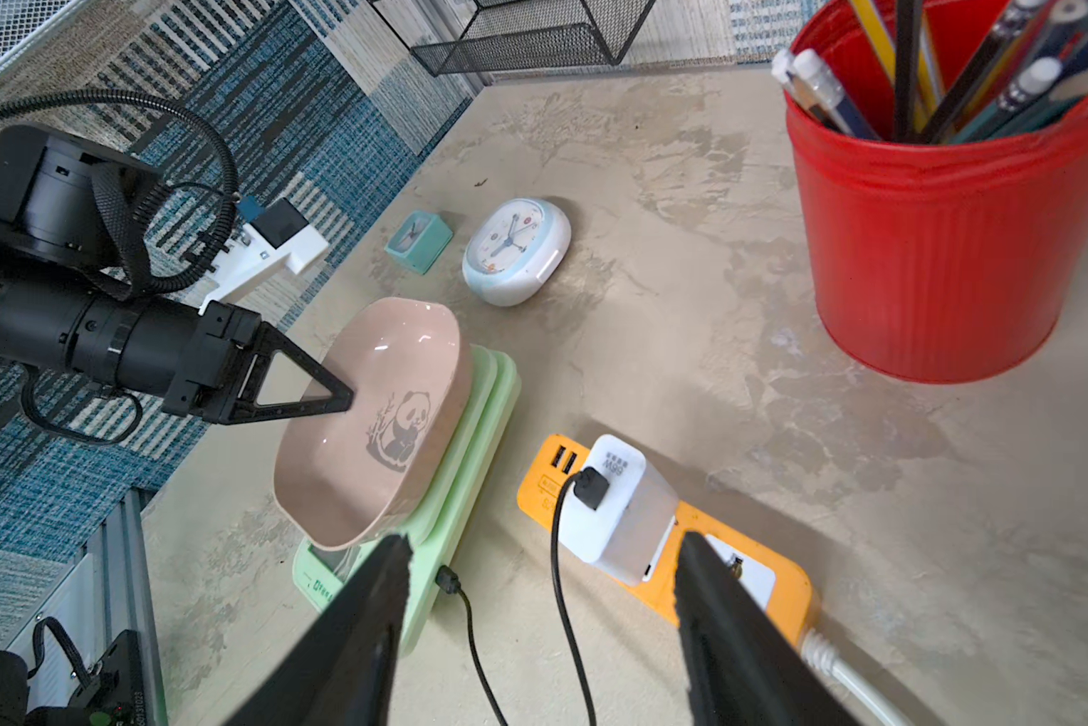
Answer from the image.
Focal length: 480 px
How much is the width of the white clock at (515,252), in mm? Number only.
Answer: 104
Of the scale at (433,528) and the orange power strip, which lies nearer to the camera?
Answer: orange power strip
